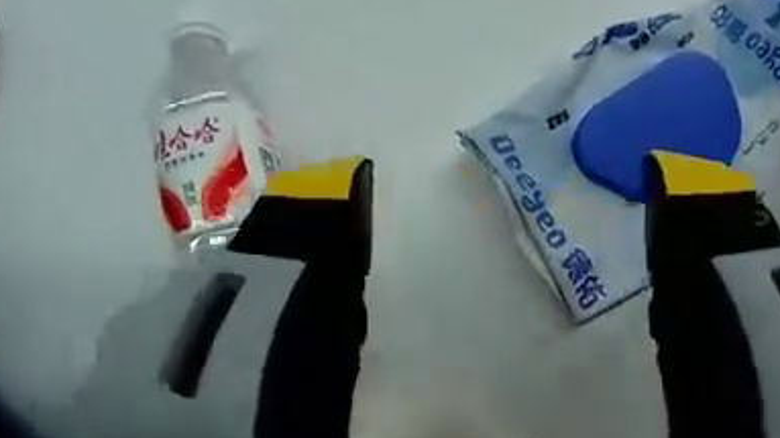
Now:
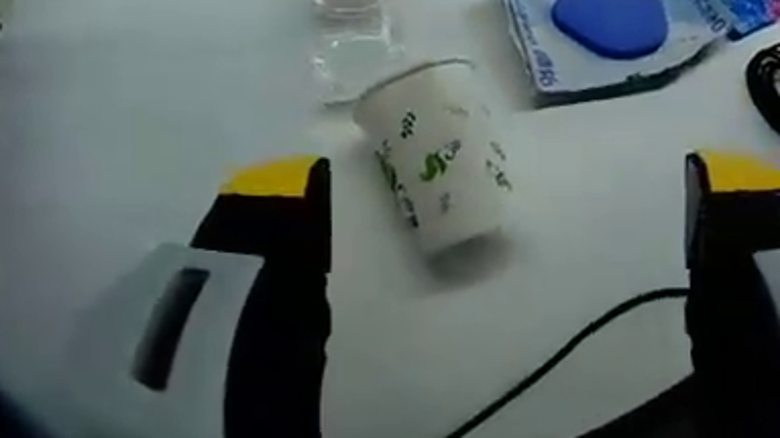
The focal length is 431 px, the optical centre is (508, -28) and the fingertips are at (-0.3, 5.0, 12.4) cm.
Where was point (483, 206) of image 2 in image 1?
out of view
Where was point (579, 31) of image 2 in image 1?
[621, 177]
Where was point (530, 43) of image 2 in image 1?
[554, 248]
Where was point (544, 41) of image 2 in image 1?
[573, 222]
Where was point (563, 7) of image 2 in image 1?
[590, 136]
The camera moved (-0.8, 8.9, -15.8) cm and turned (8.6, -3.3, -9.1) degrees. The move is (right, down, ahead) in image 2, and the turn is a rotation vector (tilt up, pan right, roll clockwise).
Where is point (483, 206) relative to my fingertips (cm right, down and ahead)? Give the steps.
Match in image 1: out of view, so can't triangulate
Depth by eye ≈ 16.4 cm
Right of the camera ≈ -1.1 cm
Down from the camera ≈ 10.0 cm
Offset = (right, down, depth) - fingertips = (-1.1, 10.0, 16.4) - (-0.3, 5.0, 12.4) = (-0.8, 5.0, 4.0) cm
Would the fingertips close on that exact spot? no
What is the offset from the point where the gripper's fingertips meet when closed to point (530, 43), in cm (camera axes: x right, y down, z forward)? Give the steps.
Match in image 1: (554, 248)
Lens distortion: too large to triangulate
Depth by eye ≈ 28.9 cm
Right of the camera = (x - centre x) × depth / focal length = (530 - 508) × 28.9 / 431 = 1.5 cm
Down from the camera = (y - centre y) × depth / focal length = (43 - (-28)) × 28.9 / 431 = 4.8 cm
Offset = (right, down, depth) - fingertips = (1.5, 4.8, 28.9) - (-0.3, 5.0, 12.4) = (1.8, -0.2, 16.5) cm
Would the fingertips close on that exact spot? no
